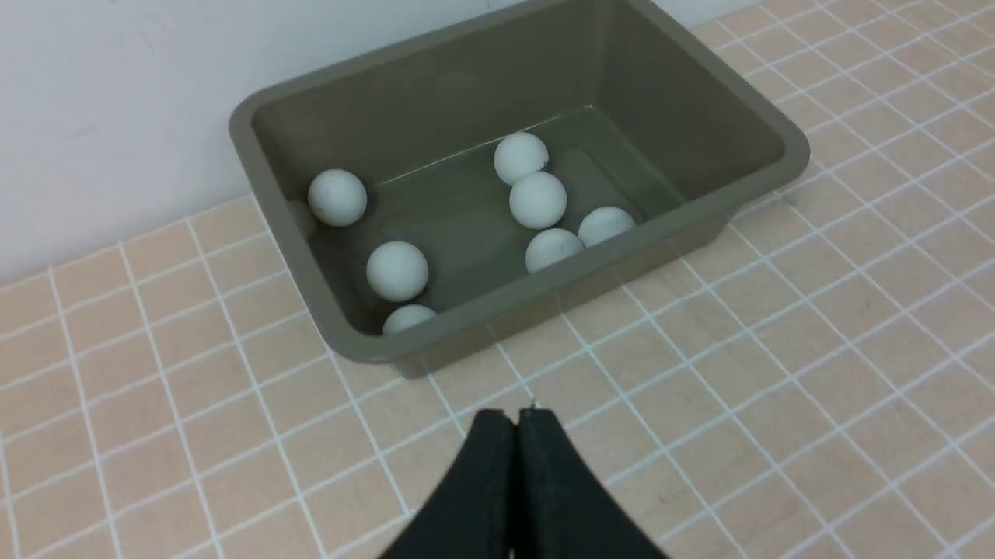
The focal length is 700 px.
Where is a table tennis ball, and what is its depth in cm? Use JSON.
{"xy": [395, 265], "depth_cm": 44.7}
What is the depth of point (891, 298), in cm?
46.7
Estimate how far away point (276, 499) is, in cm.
39.5
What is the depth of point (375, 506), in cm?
39.1
